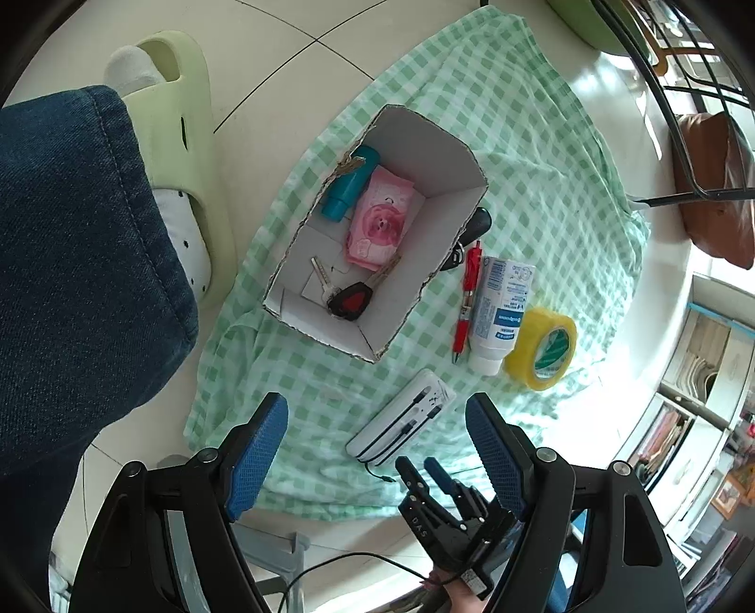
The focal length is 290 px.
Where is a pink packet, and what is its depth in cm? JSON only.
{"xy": [376, 230], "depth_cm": 25.6}
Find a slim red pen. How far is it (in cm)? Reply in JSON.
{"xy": [475, 254], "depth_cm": 30.9}
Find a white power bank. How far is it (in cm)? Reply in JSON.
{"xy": [425, 394], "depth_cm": 33.6}
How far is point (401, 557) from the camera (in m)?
0.51
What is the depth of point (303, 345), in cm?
28.8
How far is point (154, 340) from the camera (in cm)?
11.5
